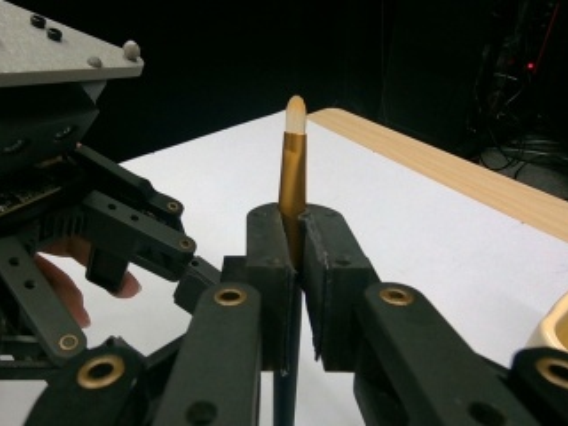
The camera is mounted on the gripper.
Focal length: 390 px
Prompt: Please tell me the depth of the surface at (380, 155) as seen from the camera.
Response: Close to 57 centimetres.

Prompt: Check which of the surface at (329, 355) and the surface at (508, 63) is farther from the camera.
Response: The surface at (508, 63) is further.

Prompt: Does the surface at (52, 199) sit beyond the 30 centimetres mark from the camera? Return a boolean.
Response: False

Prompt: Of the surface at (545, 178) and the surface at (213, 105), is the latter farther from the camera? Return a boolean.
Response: False

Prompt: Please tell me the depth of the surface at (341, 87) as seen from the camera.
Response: 160 centimetres or so.

